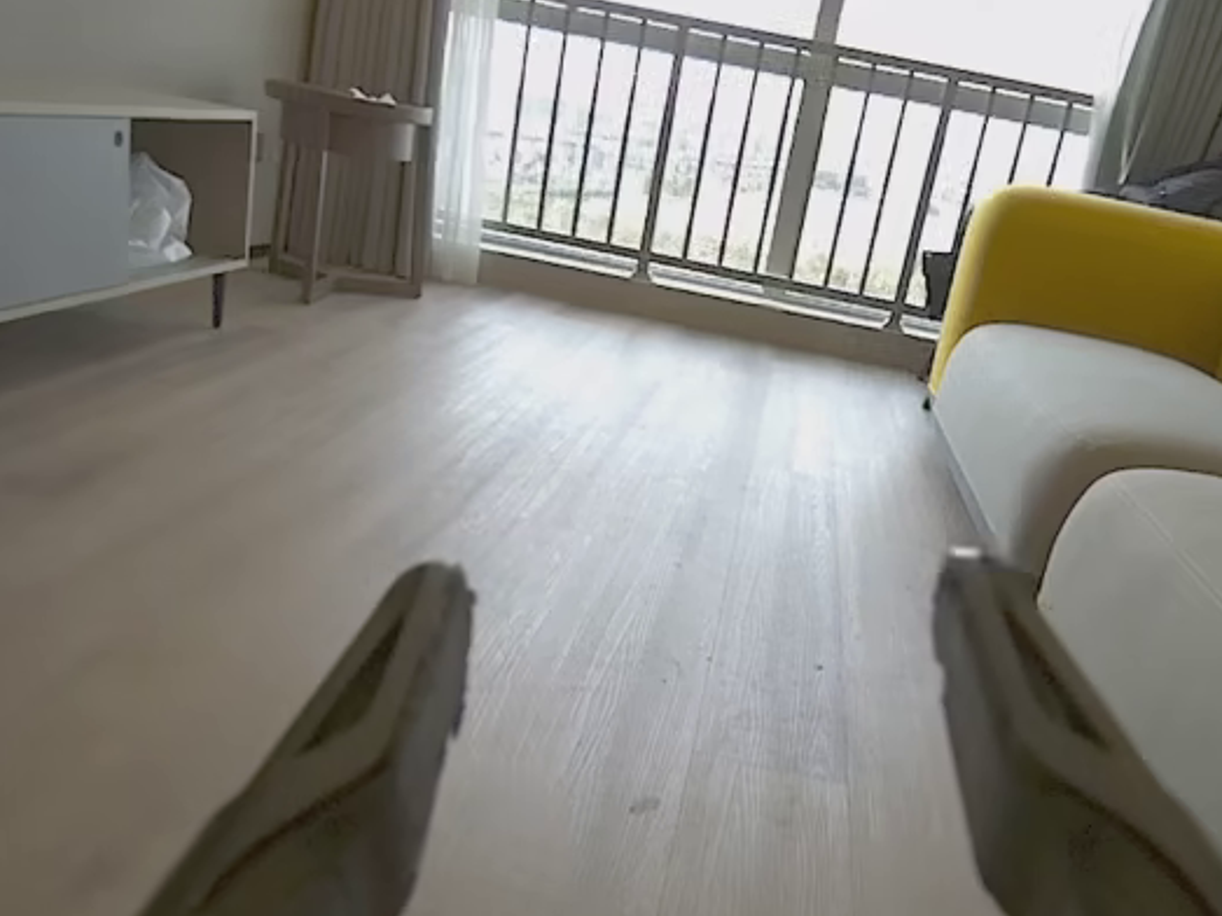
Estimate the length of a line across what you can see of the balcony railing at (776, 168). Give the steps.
Actual span ≈ 75.6 cm
Endpoints: (754, 286), (802, 38)
Span in the image = √((802 - 754)² + (286 - 38)²) = 253 px
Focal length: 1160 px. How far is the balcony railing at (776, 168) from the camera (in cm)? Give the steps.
Distance from the camera = focal length · actual span / span in the image = 1160 · 75.6 / 253 = 346.6 cm
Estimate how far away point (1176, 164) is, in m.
3.34
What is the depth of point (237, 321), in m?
2.68
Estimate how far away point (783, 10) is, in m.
3.42
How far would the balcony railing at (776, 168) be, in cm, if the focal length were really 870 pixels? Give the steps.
Distance from the camera = focal length · actual span / span in the image = 870 · 75.6 / 253 = 260.0 cm
